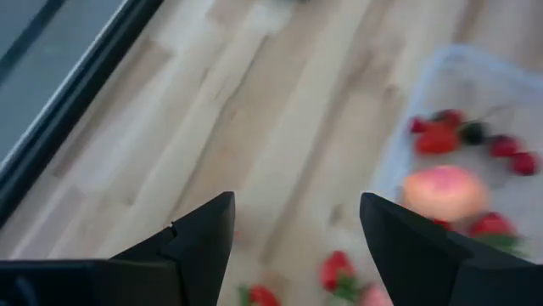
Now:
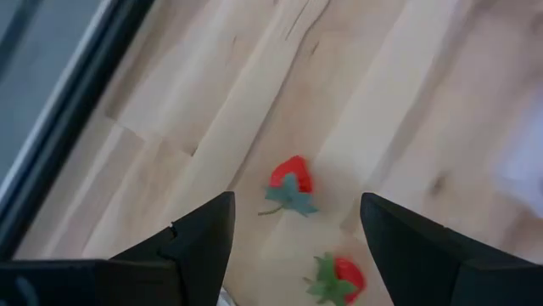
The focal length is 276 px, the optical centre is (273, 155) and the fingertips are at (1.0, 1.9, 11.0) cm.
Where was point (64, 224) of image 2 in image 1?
out of view
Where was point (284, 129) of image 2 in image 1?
[208, 180]
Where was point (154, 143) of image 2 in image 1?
[96, 196]
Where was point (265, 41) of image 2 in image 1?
[194, 109]
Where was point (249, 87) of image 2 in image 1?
[180, 146]
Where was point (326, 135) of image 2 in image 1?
[243, 182]
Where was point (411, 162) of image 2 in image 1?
[314, 198]
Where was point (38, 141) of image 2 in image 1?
out of view
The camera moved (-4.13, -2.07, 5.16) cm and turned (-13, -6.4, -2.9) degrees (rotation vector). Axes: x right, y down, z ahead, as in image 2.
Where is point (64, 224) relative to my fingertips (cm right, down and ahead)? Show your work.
Same point in image 1: out of view, so can't triangulate
Depth by eye ≈ 24.6 cm
Right of the camera ≈ -19.0 cm
Down from the camera ≈ 6.3 cm
From the fingertips = (right, down, depth) - fingertips = (-19.0, 6.3, 24.6) - (1.0, 1.9, 11.0) = (-20.0, 4.4, 13.6) cm
Would the fingertips close on that exact spot? no
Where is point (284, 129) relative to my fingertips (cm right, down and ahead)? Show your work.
Same point in image 1: (208, 180)
Lens distortion: small
Corrected for the turn = (208, 180) rotated by (13, 6.4, 2.9) degrees = (240, 115)
Parallax in x = 240 - 284 = -44 px
Pixels from centre = 240 - 273 = -33 px
Depth = (focal length · move right - pixels from centre · move ahead) / parallax = (276 · (-4.13) - (-33) · 5.16) / (-44) = (-1139.88 - (-170.28)) / (-44) = -969.6 / (-44) = 22.0 cm
Right of the camera = (x - centre x) · depth / focal length = (284 - 273) · 22.0 / 276 = 0.9 cm
Down from the camera = (y - centre y) · depth / focal length = (129 - 155) · 22.0 / 276 = -2.1 cm
From the fingertips = (right, down, depth) - fingertips = (0.9, -2.1, 22.0) - (1.0, 1.9, 11.0) = (-0.1, -4.0, 11.0) cm
Would the fingertips close on that exact spot? no
